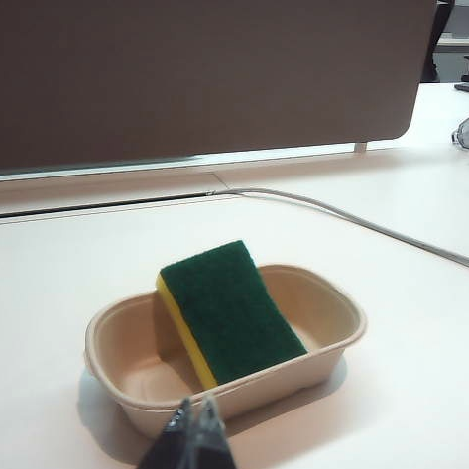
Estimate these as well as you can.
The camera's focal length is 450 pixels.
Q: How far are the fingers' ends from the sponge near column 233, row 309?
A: Roughly 21.7 cm.
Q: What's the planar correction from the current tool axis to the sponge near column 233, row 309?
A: 0.1 cm right, then 11.5 cm down.
